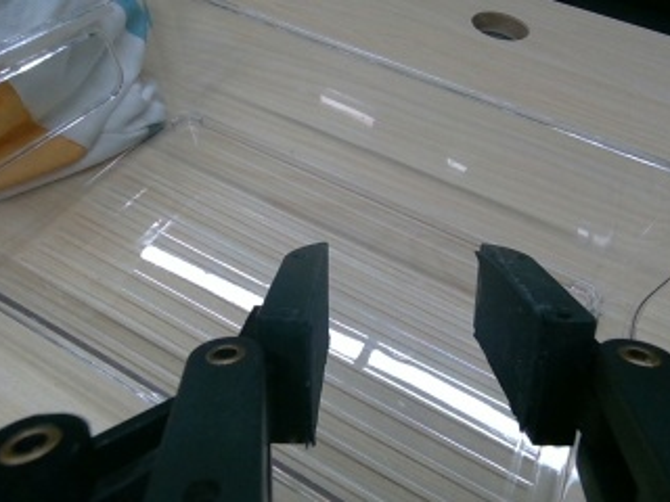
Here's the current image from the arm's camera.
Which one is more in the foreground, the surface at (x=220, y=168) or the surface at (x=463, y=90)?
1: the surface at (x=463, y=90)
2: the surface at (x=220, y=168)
2
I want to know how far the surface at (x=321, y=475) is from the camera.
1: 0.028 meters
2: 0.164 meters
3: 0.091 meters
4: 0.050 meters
2
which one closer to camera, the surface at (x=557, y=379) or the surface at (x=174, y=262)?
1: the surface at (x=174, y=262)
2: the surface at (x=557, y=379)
2
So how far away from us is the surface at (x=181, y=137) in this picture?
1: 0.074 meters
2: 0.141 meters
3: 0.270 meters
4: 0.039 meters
3
